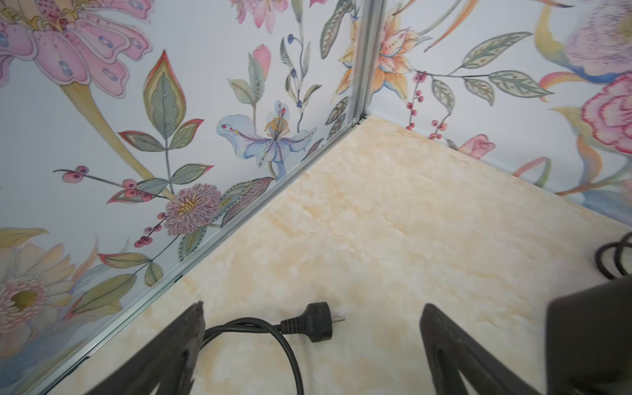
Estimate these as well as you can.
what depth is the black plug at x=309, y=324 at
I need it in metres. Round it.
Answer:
about 0.24 meters
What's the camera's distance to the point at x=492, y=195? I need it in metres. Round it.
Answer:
about 0.39 meters
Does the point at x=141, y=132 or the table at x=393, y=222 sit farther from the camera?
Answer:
the table at x=393, y=222
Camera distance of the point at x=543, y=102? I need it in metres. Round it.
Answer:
about 0.36 meters
